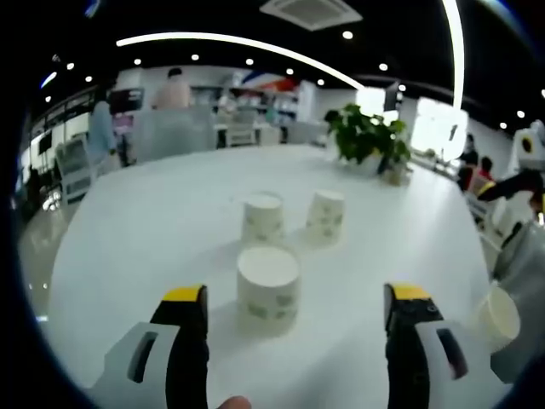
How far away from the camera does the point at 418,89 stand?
3285 millimetres

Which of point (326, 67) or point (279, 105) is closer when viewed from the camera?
point (326, 67)

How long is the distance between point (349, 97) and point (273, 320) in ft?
20.892

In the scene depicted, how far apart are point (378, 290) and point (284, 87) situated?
20.147 feet

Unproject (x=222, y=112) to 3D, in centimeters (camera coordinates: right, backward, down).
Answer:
(-156.4, -348.4, -222.2)

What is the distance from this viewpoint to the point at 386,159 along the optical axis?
0.701 m

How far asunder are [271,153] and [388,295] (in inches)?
34.81

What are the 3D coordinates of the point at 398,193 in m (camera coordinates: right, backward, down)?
(0.399, -0.597, -0.060)

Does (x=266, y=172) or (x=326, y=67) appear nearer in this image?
(x=266, y=172)

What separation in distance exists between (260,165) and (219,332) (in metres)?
0.603

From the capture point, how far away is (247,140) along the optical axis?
8.711 feet

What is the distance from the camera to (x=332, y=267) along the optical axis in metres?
0.254

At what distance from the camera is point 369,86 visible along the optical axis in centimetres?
430.7

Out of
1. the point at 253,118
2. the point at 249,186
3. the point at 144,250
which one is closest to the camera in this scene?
the point at 144,250

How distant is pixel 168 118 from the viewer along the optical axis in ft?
2.184

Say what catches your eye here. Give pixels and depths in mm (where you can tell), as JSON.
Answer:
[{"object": "potted plant", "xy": [367, 141], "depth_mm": 623}, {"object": "round white table", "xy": [129, 248]}]

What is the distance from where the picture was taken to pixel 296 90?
16.695 feet

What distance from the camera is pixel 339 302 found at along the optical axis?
19.9 centimetres
